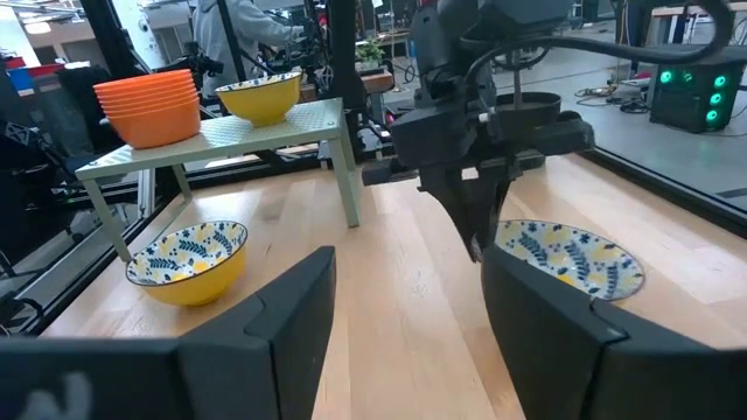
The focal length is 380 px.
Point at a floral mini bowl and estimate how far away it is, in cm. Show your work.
Pixel: (564, 250)
Edge pixels: (507, 221), (639, 288)
Span in pixels = sqrt((639 - 507)**2 + (288 - 221)**2) = 148 px
Physical span ~ 13.9 cm
Distance = focal length * physical span / span in pixels = 380 * 13.9 / 148 = 35.7 cm
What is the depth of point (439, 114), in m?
0.257
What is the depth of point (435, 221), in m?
0.534
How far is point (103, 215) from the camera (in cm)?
51.4
